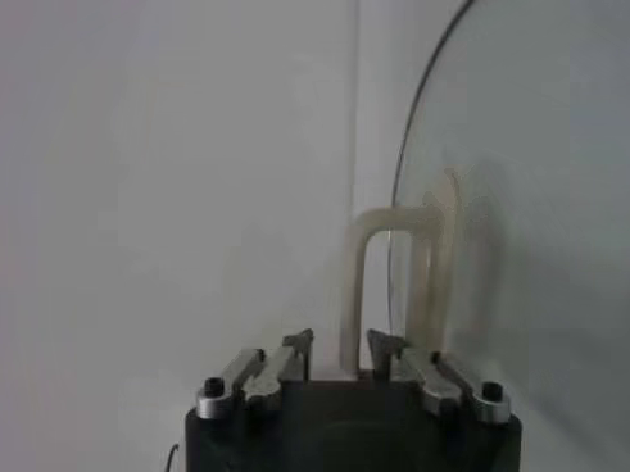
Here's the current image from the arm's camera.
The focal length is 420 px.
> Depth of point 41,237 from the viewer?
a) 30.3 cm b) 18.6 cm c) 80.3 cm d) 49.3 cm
d
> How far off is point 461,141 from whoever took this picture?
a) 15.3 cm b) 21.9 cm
b
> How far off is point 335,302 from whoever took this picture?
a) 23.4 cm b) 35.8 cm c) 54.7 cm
c
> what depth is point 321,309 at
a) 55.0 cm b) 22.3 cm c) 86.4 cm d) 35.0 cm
a
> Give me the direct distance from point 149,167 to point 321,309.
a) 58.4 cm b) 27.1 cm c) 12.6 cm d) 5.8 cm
b
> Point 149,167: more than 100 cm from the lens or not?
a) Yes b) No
b
